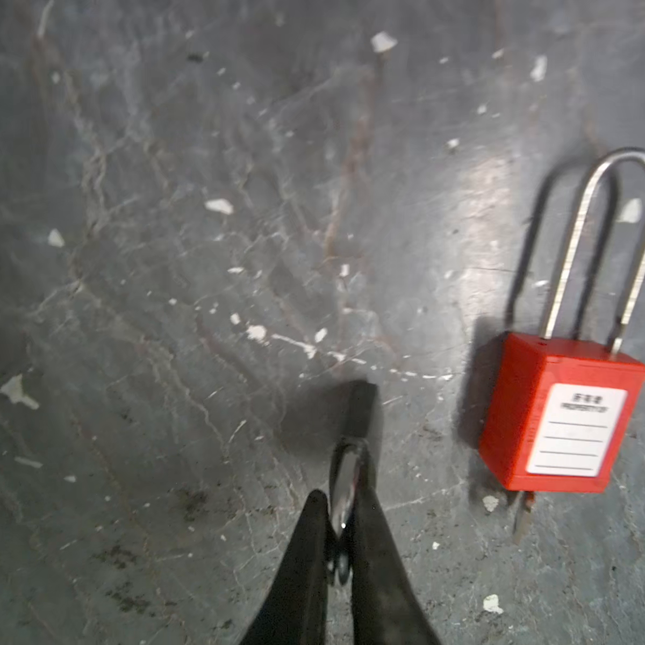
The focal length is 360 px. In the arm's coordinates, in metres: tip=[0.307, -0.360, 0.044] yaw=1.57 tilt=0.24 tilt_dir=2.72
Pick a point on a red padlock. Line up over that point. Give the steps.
Red padlock: at (567, 388)
Going straight down, the gripper lands at: (326, 436)
Offset right in the picture: about 0.073 m
Offset up in the picture: about 0.022 m
Picture right, in the arm's axes = (cos(yaw), sin(yaw)) = (cos(1.57), sin(1.57)) = (0.001, 1.000)
Picture up, in the arm's axes = (-sin(yaw), cos(yaw)) = (-1.000, 0.001)
Move = offset right * picture right + offset up * picture up = 0.073 * (0.001, 1.000) + 0.022 * (-1.000, 0.001) = (-0.022, 0.073) m
Target = tip + move = (0.307, -0.360) + (-0.022, 0.073) = (0.285, -0.287) m
Length of the move = sqrt((-0.022)^2 + 0.073^2) = 0.076 m
Already lined up (within 0.02 m)? 0.076 >= 0.02, so no
